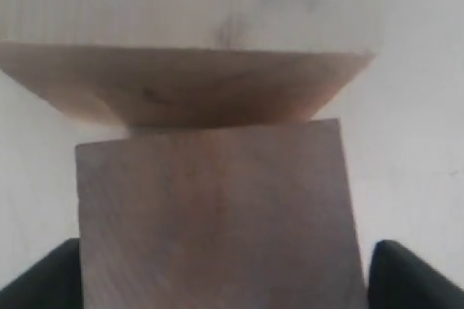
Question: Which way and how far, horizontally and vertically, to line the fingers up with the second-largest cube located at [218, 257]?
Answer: 2 mm to the left, 15 mm up.

